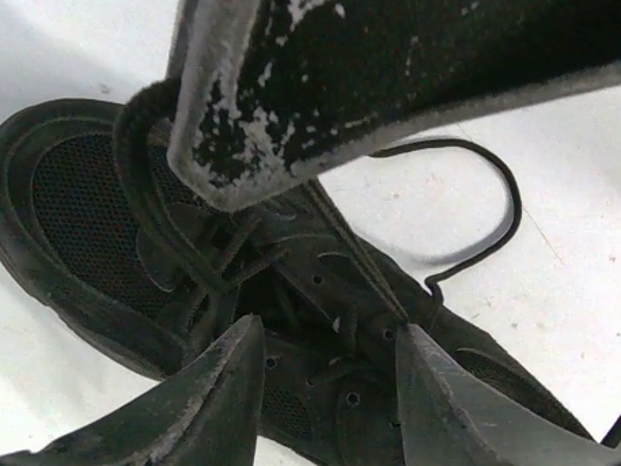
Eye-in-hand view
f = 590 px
nearest to cam (the spot at pixel (108, 372)|the spot at pixel (211, 120)): the spot at pixel (211, 120)
viewer distance to the spot at pixel (409, 408): 11.4 centimeters
the spot at pixel (121, 440) depth: 7.5 centimeters
the spot at pixel (466, 150) distance from lens: 31.5 centimeters
point-to-point distance the spot at pixel (121, 440)–the spot at pixel (211, 120): 4.3 centimeters
the spot at pixel (313, 314) depth estimate: 19.3 centimeters
the spot at pixel (521, 352) distance from lens: 31.8 centimeters
